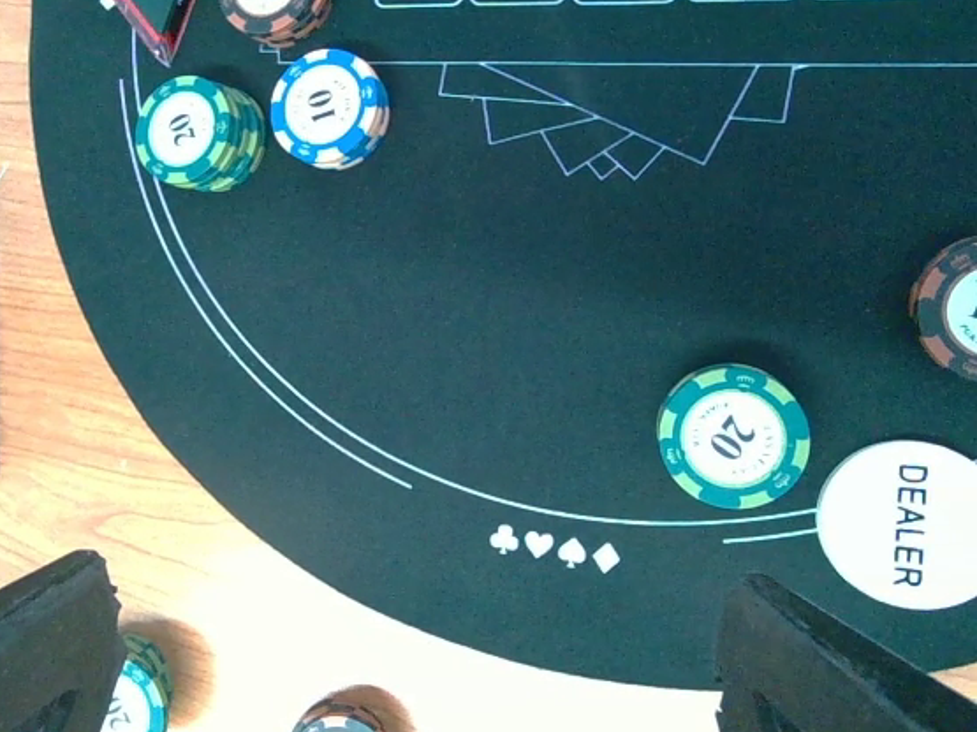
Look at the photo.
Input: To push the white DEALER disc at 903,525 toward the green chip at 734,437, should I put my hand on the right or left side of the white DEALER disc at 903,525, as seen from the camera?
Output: right
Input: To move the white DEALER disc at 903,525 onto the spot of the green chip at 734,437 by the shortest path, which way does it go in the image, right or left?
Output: left
